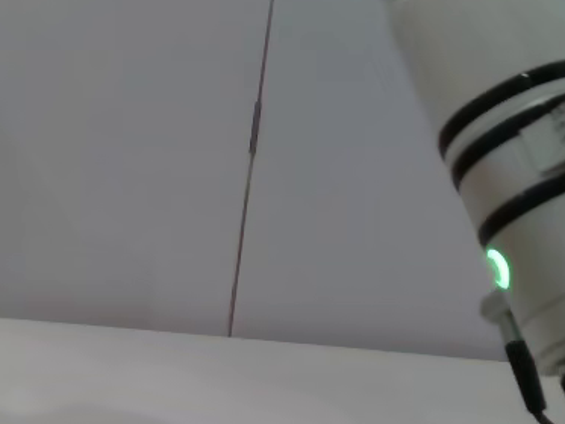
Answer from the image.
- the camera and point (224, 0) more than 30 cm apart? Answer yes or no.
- yes
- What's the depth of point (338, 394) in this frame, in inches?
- about 27.1 in
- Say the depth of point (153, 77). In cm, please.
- about 72.4 cm
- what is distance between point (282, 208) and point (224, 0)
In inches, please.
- about 6.9 in
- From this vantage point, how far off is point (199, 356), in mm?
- about 719 mm
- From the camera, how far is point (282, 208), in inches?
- about 30.1 in
